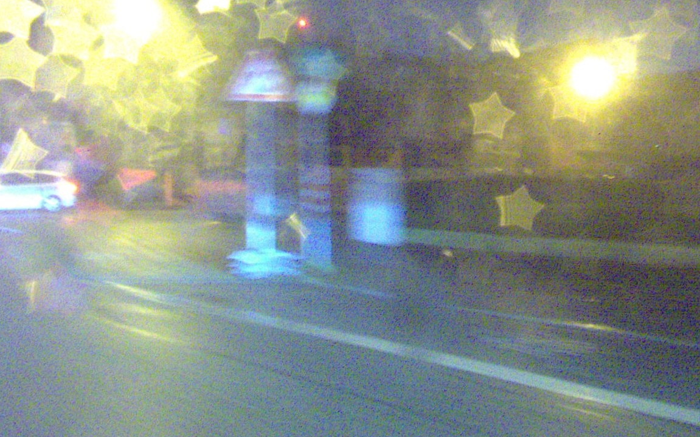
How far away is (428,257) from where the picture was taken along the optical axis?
1076cm

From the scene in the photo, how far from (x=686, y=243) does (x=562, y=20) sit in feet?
12.2

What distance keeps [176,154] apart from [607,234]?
2955cm

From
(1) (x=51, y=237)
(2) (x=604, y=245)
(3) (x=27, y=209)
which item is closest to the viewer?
(2) (x=604, y=245)

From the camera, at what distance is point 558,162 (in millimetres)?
54979

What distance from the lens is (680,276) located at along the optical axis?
862cm

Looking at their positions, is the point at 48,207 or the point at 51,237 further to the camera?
the point at 48,207

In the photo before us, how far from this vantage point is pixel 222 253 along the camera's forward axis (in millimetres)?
10603

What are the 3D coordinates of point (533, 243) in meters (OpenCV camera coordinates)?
(3.08, 0.39, 10.56)

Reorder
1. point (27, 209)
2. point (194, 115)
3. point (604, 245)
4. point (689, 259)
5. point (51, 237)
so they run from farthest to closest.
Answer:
point (194, 115), point (27, 209), point (51, 237), point (604, 245), point (689, 259)

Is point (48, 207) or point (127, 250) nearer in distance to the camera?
point (127, 250)

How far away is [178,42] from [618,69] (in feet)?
143

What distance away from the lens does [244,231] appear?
15.0 meters

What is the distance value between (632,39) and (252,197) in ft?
32.4

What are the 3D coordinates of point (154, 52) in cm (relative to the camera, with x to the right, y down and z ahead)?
(-1323, -1088, 3957)

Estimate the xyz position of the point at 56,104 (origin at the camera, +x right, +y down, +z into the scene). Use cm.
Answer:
(-2086, -785, 4150)

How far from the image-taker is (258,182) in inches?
632

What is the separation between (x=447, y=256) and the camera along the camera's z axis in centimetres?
1079

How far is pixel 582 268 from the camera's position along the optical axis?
383 inches

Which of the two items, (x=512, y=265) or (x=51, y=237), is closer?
(x=512, y=265)

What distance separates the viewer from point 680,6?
840 cm

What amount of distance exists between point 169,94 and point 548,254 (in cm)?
3114

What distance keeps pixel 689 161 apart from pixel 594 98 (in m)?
45.9
